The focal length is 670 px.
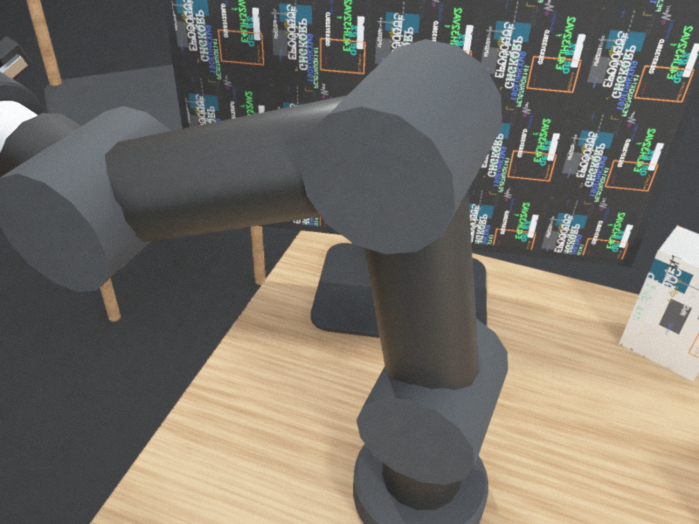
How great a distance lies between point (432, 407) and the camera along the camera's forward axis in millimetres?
489

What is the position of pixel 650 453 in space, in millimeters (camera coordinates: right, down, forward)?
(316, 202, 702)

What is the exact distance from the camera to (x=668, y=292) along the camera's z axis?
2.433 ft

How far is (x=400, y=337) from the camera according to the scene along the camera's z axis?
0.481m

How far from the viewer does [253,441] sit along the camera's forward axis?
700 millimetres

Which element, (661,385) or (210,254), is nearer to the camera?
(661,385)

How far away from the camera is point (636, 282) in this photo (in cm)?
183.6

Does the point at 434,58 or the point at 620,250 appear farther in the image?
the point at 620,250

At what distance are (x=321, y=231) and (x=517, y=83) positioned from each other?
29.4 centimetres

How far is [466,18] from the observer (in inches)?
25.03

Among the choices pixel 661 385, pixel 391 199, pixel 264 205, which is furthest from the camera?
pixel 661 385

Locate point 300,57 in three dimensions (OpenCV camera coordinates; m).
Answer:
(-0.051, -0.210, 0.684)

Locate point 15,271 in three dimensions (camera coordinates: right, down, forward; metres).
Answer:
(-0.901, 0.025, 1.799)

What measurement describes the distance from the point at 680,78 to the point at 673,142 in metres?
0.071

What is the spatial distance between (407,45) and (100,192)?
8.90 inches

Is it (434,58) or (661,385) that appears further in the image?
(661,385)

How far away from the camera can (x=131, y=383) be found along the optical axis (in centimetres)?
151.8

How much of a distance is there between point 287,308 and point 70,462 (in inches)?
30.92

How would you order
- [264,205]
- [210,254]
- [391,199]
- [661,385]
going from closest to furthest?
[391,199] → [264,205] → [661,385] → [210,254]

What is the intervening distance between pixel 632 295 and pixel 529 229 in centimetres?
21.8

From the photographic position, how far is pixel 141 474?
666mm

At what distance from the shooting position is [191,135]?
443 mm

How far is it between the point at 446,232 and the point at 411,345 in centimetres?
9.7
